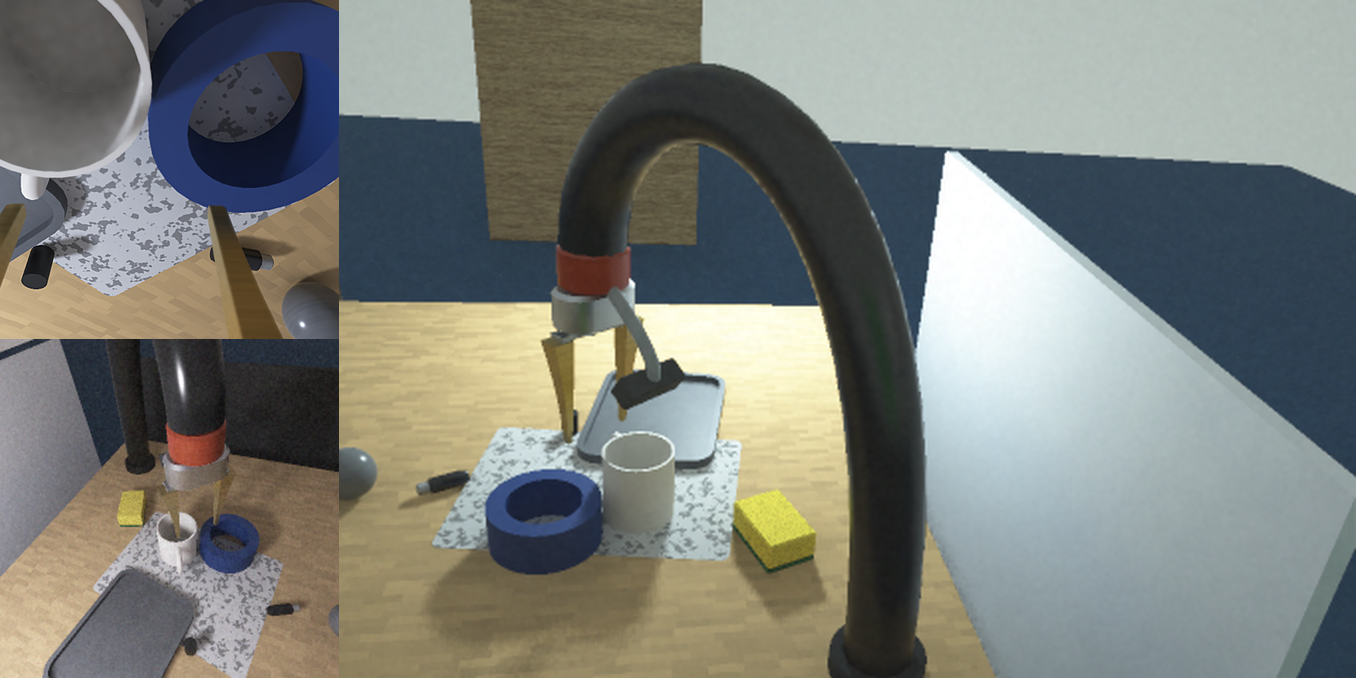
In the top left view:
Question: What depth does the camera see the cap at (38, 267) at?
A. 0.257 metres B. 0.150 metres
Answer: A

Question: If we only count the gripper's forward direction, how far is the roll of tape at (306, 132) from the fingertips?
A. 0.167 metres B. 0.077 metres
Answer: B

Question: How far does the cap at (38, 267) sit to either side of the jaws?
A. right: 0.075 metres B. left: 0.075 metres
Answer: B

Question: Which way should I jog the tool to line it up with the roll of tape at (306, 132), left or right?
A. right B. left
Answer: A

